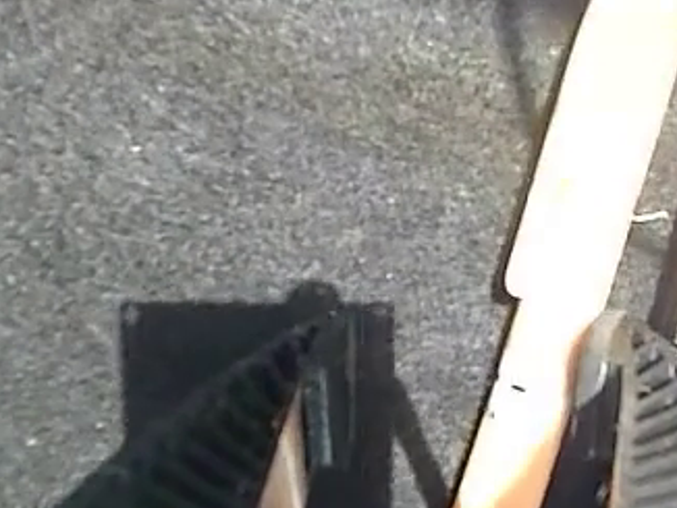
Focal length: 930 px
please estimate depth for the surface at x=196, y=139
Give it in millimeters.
130
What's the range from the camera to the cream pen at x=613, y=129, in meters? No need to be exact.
0.12
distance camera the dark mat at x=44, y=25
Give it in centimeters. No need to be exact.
13
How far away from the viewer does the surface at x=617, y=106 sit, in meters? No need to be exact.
0.12
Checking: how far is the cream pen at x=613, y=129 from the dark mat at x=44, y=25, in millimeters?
77
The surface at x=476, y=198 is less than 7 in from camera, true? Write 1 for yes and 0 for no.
1
